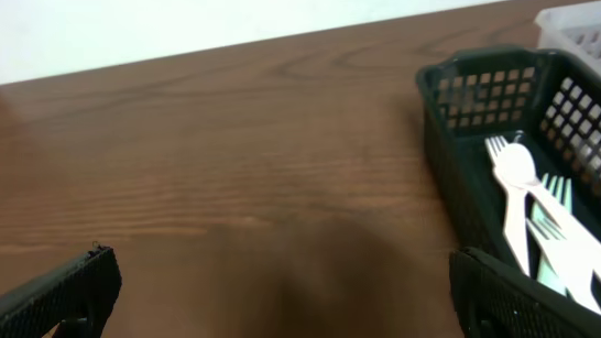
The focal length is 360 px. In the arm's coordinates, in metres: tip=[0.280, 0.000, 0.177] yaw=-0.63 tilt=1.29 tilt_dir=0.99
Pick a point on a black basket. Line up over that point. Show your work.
Black basket: at (521, 94)
Spot straight below the gripper: below the picture
Gap right in the picture ~ 0.201 m
Gap up in the picture ~ 0.220 m
Picture right, in the arm's axes = (cos(yaw), sin(yaw)) = (cos(-0.63), sin(-0.63)) = (0.808, -0.589)
Picture up, in the arm's axes = (-sin(yaw), cos(yaw)) = (0.589, 0.808)
Move = gap right * picture right + gap up * picture up = 0.201 * (0.808, -0.589) + 0.220 * (0.589, 0.808) = (0.292, 0.059) m
Target = tip + move = (0.280, 0.000) + (0.292, 0.059) = (0.572, 0.059) m
Length of the move = sqrt(0.292**2 + 0.059**2) = 0.298 m
Lined up to begin with (within 0.02 m)? 0.298 >= 0.02, so no
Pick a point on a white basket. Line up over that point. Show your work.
White basket: at (583, 28)
Spot straight below the gripper: below the picture
Gap right in the picture ~ 0.281 m
Gap up in the picture ~ 0.280 m
Picture right, in the arm's axes = (cos(yaw), sin(yaw)) = (cos(-0.63), sin(-0.63)) = (0.808, -0.589)
Picture up, in the arm's axes = (-sin(yaw), cos(yaw)) = (0.589, 0.808)
Move = gap right * picture right + gap up * picture up = 0.281 * (0.808, -0.589) + 0.280 * (0.589, 0.808) = (0.392, 0.061) m
Target = tip + move = (0.280, 0.000) + (0.392, 0.061) = (0.672, 0.061) m
Length of the move = sqrt(0.392**2 + 0.061**2) = 0.397 m
Lined up to begin with (within 0.02 m)? 0.397 >= 0.02, so no
